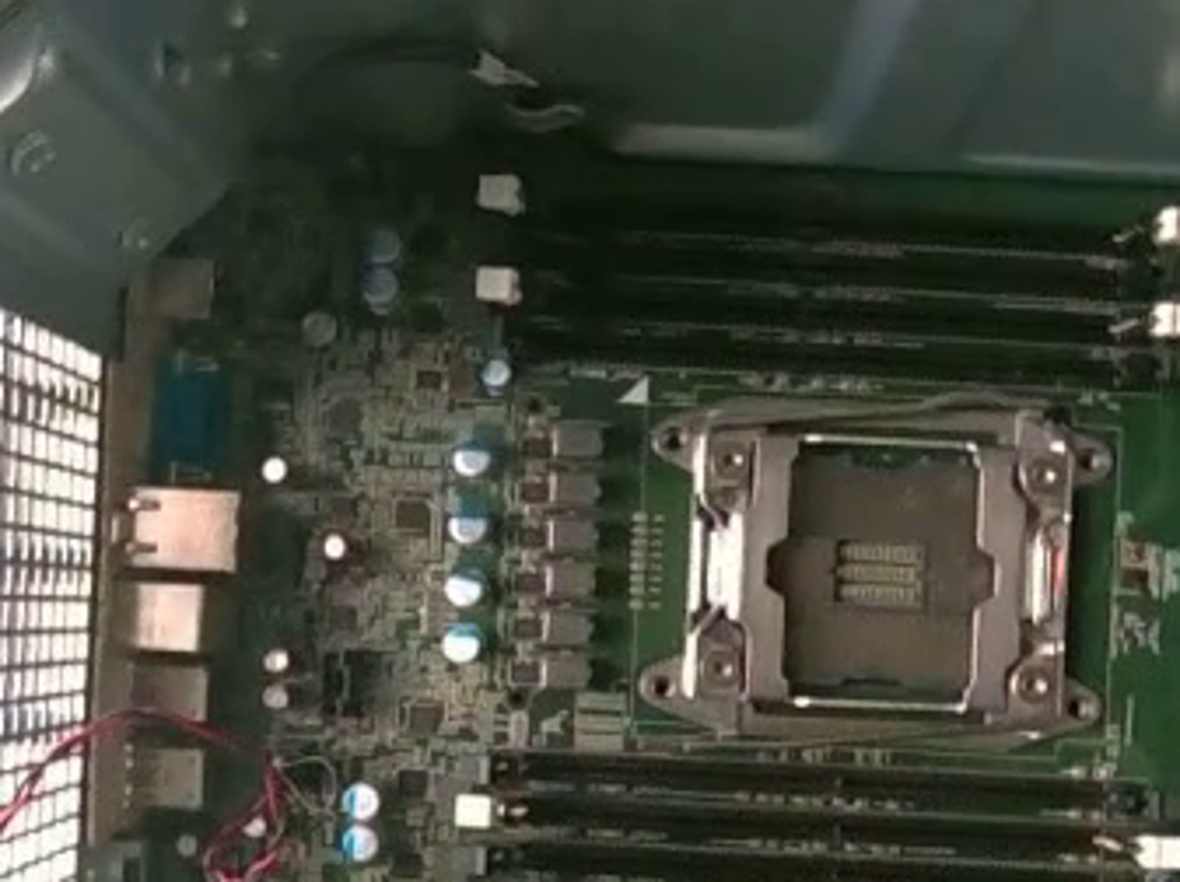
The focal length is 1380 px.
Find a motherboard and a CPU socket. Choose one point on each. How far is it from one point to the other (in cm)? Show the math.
Motherboard: at (793, 628), depth ≈ 31.2 cm
CPU socket: at (877, 558), depth ≈ 31.3 cm
Difference across the image ≈ 2.5 cm
Depth difference = 31.3 - 31.2 = 0.1 cm
Distance = √(difference across the image² + depth difference²) = √(2.5² + 0.1²) = 2.5 cm
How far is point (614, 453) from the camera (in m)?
0.316
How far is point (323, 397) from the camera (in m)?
0.318
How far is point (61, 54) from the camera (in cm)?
19.1
